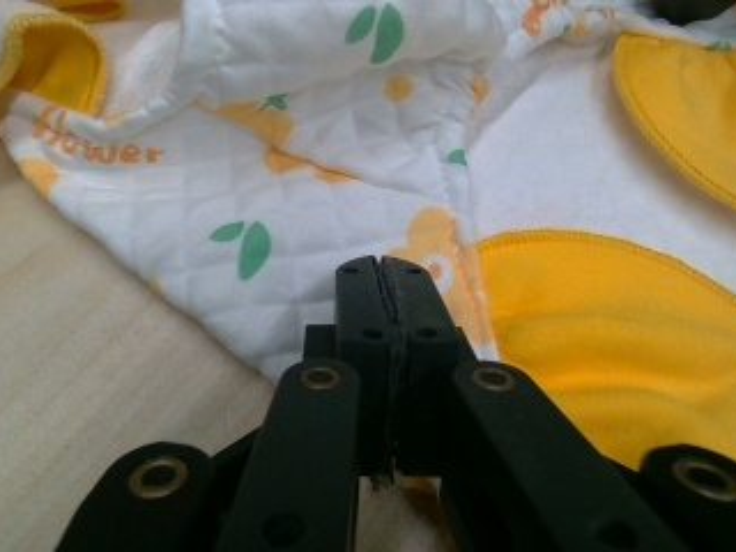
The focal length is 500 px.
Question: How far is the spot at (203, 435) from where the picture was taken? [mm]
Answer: 98

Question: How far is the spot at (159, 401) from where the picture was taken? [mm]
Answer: 100

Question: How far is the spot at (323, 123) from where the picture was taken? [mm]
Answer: 109

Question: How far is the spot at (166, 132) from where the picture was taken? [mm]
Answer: 101

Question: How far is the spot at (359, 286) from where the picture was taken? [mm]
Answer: 88

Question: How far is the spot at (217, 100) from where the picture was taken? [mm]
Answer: 99

